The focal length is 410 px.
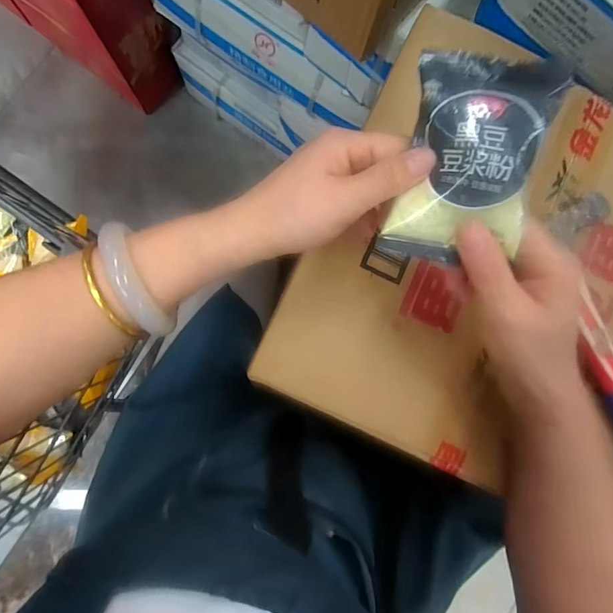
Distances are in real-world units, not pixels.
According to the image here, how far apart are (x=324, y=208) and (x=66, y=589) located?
0.221 m

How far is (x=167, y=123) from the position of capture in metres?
1.006

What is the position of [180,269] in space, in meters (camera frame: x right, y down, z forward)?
(-0.068, -0.020, 0.226)

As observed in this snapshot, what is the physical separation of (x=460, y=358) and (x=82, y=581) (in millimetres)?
264

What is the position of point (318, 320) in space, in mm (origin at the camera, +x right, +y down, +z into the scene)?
(9, 11, 306)

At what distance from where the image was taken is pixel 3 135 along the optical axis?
0.953m

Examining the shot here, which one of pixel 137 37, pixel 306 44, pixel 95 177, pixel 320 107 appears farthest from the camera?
pixel 95 177

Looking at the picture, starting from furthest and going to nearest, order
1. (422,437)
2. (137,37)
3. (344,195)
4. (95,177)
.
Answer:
(95,177), (137,37), (422,437), (344,195)

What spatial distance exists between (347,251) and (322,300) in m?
0.042

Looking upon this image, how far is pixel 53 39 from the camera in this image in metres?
0.922

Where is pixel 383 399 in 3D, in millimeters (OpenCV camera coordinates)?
(58, 69, 307)

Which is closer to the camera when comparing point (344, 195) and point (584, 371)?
point (344, 195)

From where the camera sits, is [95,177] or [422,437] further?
[95,177]

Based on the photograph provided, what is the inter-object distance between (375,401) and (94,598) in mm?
195

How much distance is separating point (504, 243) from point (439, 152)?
59 mm

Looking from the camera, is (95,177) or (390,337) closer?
(390,337)

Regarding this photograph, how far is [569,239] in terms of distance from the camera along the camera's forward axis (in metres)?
0.303

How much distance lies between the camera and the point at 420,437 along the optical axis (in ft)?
1.009

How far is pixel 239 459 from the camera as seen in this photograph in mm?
433

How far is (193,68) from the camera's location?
0.866 meters

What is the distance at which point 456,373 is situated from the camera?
0.311 meters

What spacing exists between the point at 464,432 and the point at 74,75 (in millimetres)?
1131

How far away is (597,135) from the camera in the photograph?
320 mm
